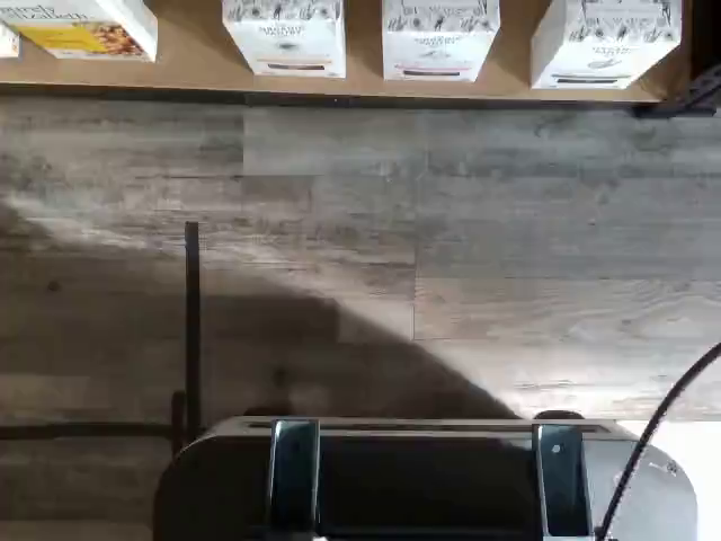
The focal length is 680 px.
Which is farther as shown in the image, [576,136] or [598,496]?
[576,136]

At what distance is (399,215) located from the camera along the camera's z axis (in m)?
0.959

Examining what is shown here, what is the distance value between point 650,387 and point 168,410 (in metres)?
0.680

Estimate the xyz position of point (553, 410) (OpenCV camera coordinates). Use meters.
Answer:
(0.249, 0.174, 0.927)

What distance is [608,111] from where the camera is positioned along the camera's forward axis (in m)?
0.954

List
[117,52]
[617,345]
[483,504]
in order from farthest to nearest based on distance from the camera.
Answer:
[617,345] → [117,52] → [483,504]

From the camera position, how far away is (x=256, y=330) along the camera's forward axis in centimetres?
96.7

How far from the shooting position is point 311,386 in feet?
3.163

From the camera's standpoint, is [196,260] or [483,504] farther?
[196,260]

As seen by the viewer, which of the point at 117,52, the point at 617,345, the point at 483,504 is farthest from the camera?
the point at 617,345

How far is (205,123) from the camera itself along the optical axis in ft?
3.173

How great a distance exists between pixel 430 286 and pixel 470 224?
0.103 meters

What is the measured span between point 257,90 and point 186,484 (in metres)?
0.508

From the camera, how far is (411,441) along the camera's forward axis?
63.8 cm

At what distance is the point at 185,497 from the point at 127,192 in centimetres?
49.4

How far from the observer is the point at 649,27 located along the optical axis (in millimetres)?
697

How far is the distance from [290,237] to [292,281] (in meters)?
0.063

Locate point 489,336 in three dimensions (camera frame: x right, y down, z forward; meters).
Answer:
(0.168, 0.075, 0.954)

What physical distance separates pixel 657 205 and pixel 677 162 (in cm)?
6.6

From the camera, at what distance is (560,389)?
95.3 centimetres

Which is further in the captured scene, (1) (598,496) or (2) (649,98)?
(2) (649,98)

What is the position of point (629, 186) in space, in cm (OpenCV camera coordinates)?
(36.1, -13.4, 95.3)

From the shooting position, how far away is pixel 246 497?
63.9cm
